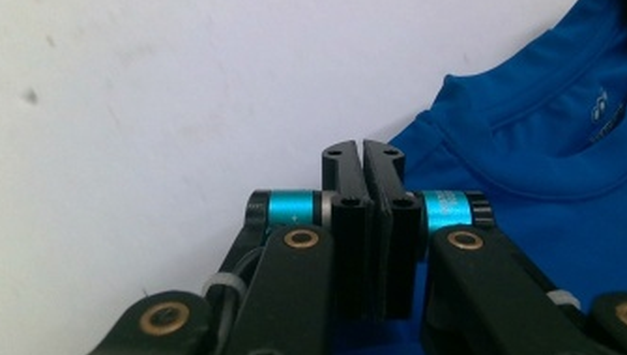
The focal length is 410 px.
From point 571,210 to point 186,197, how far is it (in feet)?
0.482

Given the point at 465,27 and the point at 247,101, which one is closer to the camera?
the point at 247,101

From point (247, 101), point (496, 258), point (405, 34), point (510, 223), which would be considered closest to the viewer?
point (496, 258)

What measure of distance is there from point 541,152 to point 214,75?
0.485 ft

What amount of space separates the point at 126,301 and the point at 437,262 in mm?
101

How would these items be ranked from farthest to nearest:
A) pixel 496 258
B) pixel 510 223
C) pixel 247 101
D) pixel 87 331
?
pixel 247 101 > pixel 510 223 > pixel 87 331 > pixel 496 258

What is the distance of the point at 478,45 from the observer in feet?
0.681

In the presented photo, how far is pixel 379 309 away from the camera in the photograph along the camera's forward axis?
0.087m

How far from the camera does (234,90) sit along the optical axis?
17.8 cm

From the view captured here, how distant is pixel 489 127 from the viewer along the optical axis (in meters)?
0.171

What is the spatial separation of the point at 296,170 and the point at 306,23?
0.294ft

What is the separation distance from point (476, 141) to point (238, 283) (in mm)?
129

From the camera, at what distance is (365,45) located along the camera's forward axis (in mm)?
200

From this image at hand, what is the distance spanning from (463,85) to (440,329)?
0.443 feet

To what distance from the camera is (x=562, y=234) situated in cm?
14.4

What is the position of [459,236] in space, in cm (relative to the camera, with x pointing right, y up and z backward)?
(2.8, -1.1, -7.6)

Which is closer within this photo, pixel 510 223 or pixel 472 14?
pixel 510 223

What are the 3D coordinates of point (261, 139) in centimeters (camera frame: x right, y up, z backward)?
(-2.1, 1.6, -16.5)

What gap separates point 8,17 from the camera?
0.191m

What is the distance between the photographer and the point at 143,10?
0.659 feet

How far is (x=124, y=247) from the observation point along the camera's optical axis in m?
0.138

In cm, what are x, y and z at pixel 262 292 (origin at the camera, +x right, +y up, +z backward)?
(-0.8, -1.8, -6.3)
